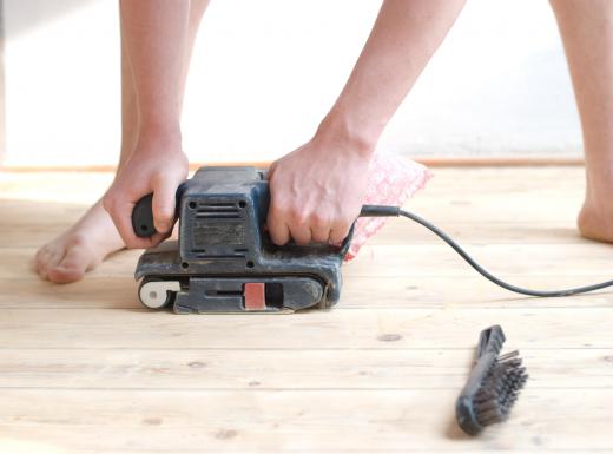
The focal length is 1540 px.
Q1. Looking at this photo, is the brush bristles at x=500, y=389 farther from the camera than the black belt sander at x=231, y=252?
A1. no

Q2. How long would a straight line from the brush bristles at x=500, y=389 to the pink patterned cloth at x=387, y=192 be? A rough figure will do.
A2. 2 feet

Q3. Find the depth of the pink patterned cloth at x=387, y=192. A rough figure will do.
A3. 7 feet

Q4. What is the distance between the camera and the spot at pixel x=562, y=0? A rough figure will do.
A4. 7 feet

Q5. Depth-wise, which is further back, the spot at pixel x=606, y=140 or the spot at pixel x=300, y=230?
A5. the spot at pixel x=606, y=140

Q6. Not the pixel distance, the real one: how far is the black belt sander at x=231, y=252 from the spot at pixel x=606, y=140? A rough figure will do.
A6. 2 feet

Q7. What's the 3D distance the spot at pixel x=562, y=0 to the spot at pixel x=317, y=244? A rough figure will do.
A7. 2 feet

